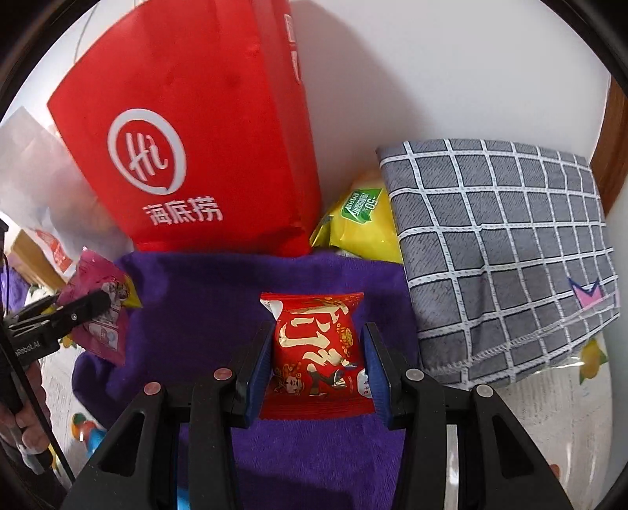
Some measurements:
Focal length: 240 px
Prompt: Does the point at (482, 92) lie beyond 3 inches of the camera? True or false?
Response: True

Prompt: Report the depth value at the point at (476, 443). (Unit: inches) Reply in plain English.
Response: I'd estimate 1.7 inches.

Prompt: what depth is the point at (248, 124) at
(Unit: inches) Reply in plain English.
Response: The depth is 5.0 inches.

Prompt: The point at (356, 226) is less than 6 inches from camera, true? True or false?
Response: False

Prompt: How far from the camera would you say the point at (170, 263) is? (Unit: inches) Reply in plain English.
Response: Approximately 9.3 inches.

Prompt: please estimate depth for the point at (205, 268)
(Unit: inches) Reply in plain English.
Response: That's 9.1 inches.

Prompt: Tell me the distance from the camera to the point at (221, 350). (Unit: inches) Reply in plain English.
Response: The depth is 7.8 inches.

